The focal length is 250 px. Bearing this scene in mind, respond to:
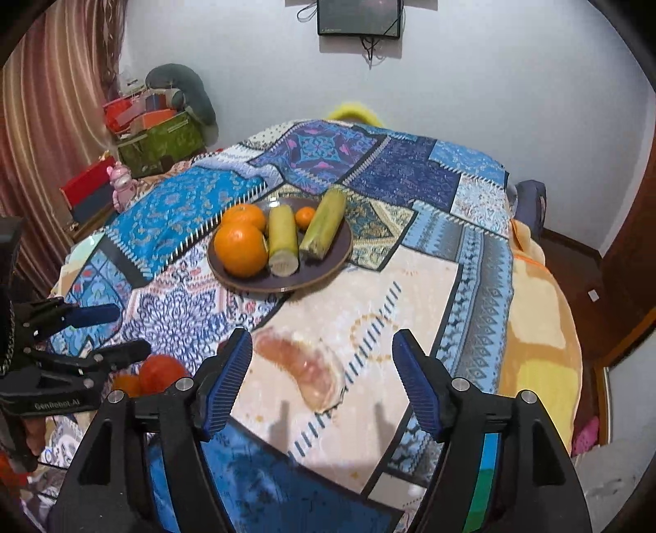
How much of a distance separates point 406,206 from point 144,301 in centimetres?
42.5

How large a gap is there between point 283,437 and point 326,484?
5.3 cm

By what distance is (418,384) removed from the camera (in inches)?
3.19

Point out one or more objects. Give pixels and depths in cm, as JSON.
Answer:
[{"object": "tomato", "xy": [162, 373], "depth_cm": 17.5}, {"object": "pink toy", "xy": [121, 185], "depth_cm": 69.5}, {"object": "plate", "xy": [263, 287], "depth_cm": 27.3}, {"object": "green carton", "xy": [160, 142], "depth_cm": 108.7}]

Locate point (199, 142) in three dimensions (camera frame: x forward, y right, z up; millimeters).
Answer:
(1394, -805, 856)

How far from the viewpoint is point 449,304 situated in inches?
10.38

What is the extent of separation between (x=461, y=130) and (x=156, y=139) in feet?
5.401

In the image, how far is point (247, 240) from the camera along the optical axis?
0.257m

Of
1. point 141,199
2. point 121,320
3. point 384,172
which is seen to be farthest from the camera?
point 384,172

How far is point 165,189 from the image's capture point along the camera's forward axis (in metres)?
0.394

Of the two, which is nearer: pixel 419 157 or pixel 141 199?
pixel 141 199

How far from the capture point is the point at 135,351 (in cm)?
14.1

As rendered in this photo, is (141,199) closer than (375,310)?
No

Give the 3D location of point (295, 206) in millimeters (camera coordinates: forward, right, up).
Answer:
(380, -37, 100)

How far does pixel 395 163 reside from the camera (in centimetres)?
50.3

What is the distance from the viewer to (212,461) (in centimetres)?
15.0

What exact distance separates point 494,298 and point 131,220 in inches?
22.26

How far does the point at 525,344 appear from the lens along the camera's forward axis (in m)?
0.220
